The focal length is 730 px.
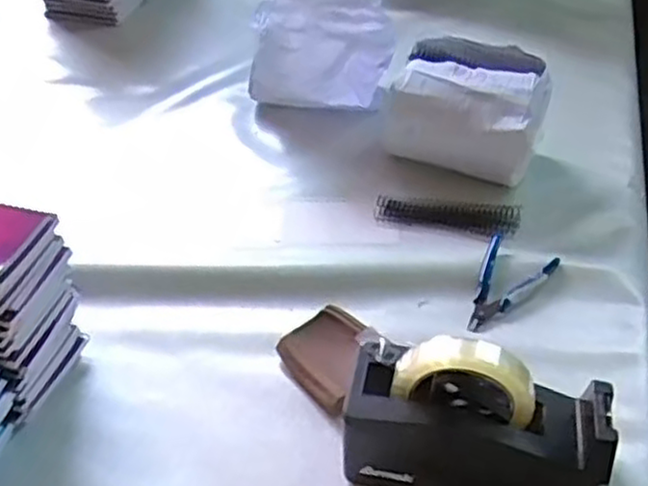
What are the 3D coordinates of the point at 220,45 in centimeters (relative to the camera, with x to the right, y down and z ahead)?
(-19.5, -37.5, 140.0)

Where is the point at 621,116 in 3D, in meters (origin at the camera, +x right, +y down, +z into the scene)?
(0.410, -0.174, 0.990)

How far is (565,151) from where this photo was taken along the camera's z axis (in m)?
0.917

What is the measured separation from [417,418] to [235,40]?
40.33 inches

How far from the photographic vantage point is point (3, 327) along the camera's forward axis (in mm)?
581

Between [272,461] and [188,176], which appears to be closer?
[272,461]

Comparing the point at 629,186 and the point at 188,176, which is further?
the point at 188,176

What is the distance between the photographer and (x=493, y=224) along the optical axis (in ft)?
2.709

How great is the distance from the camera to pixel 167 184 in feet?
4.404

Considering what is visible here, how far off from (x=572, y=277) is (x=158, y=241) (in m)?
0.833

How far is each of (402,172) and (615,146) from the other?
0.284 m

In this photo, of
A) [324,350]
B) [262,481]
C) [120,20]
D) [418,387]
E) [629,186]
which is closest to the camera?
[418,387]

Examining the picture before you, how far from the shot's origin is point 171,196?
134.8 cm

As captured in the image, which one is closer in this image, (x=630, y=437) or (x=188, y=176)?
(x=630, y=437)

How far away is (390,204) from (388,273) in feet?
0.362

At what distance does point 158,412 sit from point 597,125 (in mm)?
663

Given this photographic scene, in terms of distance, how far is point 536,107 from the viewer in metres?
0.824

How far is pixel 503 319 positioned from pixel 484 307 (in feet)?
0.073

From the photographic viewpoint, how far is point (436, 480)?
568mm

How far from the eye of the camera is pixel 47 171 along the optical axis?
140.7cm

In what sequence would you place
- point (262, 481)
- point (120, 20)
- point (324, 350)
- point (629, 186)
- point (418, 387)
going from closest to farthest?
1. point (418, 387)
2. point (262, 481)
3. point (324, 350)
4. point (629, 186)
5. point (120, 20)

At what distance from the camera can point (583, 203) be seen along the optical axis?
867mm

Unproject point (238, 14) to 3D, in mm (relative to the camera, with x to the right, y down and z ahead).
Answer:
(-159, -425, 1368)
